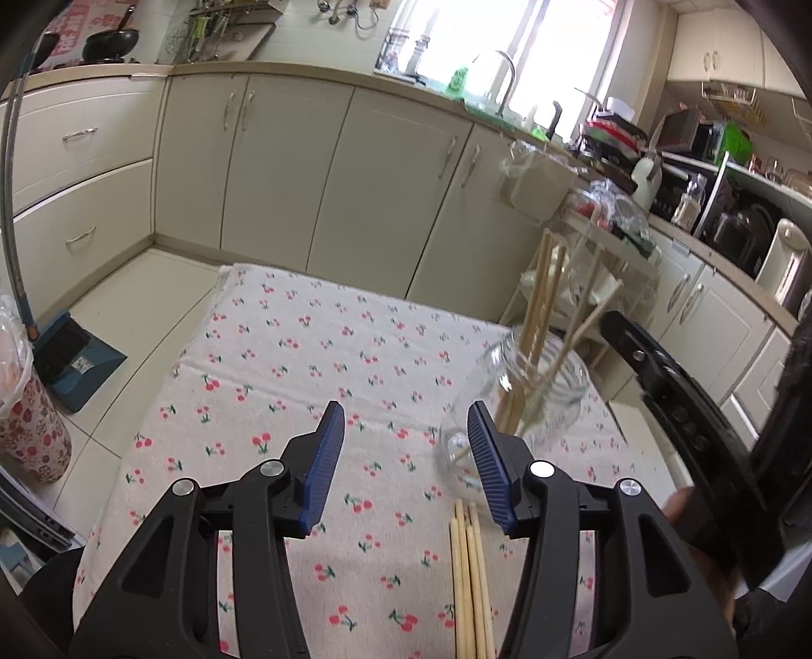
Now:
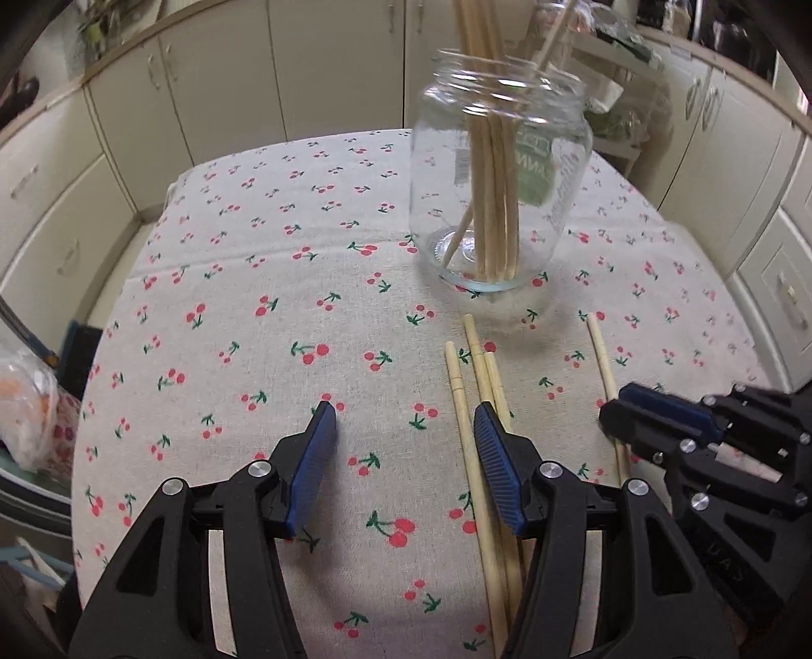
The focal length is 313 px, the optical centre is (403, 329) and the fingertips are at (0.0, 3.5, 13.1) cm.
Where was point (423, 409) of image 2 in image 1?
[429, 554]
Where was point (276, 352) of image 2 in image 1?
[334, 498]
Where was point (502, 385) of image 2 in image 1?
[483, 547]
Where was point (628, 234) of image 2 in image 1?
[582, 442]
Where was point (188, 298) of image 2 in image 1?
[253, 422]
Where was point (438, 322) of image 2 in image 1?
[443, 501]
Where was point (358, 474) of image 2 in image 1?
[386, 587]
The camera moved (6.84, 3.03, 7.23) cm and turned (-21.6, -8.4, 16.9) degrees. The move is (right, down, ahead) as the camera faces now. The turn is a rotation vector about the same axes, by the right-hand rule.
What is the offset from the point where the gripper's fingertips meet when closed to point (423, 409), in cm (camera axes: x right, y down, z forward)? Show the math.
In image 1: (429, 554)
Lens distortion: too large to triangulate
Depth by eye ≈ 13.0 cm
Right of the camera = (x − centre x) × depth / focal length = (423 − 403) × 13.0 / 313 = 0.8 cm
Down from the camera = (y − centre y) × depth / focal length = (409 − 329) × 13.0 / 313 = 3.3 cm
Offset = (right, down, depth) − fingertips = (0.8, 3.3, 13.0) − (0.0, 3.5, 13.1) = (0.8, -0.2, -0.1) cm
If I closed now, would that point be between the fingertips? yes
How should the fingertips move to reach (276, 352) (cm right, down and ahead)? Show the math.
In image 1: (334, 498)
Lens distortion: large, but it mostly cancels out here
Without the rotation = (334, 498) rotated by (21.6, 8.4, -16.9) degrees = (415, 371)
Disparity in x = 415 − 276 = 139 px
Pixels from centre = 415 − 403 = 12 px
Depth = (focal length × move right − pixels from centre × move ahead) / disparity = (313 × 6.84 − 12 × 7.23) / 139 = (2140.92 − 86.76) / 139 = 2054.16 / 139 = 14.8 cm
Right of the camera ≈ -6.3 cm
Down from the camera ≈ 1.1 cm
Offset = (right, down, depth) − fingertips = (-6.3, 1.1, 14.8) − (0.0, 3.5, 13.1) = (-6.3, -2.4, 1.7) cm
If I closed now, would that point be between the fingertips? no
